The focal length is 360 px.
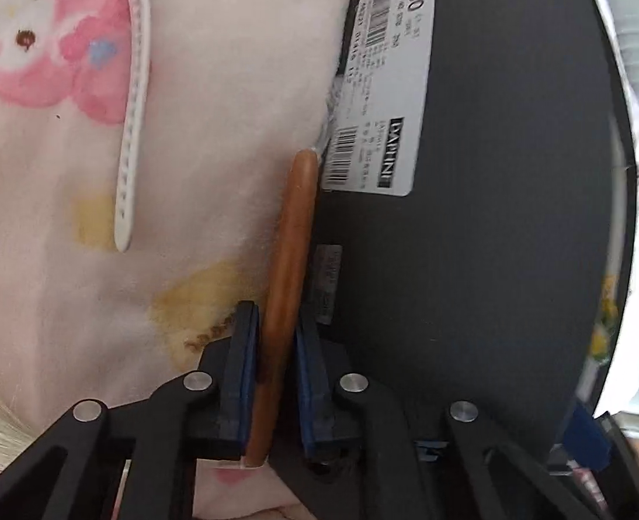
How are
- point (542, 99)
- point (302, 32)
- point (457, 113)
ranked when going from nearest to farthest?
point (542, 99), point (457, 113), point (302, 32)

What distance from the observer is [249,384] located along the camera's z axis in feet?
0.280

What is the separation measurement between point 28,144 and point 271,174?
0.082 metres

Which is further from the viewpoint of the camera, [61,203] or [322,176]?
[322,176]

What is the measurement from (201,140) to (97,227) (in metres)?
0.043

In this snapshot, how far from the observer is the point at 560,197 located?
72 millimetres

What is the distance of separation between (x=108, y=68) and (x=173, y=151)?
0.035 m

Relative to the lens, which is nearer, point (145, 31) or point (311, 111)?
point (145, 31)

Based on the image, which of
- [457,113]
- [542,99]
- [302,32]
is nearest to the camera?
[542,99]

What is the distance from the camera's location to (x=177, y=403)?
71 mm

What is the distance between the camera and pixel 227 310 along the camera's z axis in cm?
11.9

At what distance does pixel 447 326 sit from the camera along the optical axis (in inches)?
3.66

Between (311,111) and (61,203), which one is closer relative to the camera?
(61,203)

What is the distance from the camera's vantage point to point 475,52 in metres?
0.091

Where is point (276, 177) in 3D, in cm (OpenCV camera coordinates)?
(-1.5, -2.9, 12.3)

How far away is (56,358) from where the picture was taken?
8.4 centimetres

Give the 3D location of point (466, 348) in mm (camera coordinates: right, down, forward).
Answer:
(39, 24, 87)

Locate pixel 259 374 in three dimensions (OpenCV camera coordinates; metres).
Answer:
(-0.019, 0.038, 0.113)

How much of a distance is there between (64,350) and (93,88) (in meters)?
0.081

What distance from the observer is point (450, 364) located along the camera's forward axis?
9.0cm

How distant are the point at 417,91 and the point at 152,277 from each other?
10.6 cm

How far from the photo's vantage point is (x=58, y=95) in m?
0.075

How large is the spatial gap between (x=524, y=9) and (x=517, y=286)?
0.082 metres
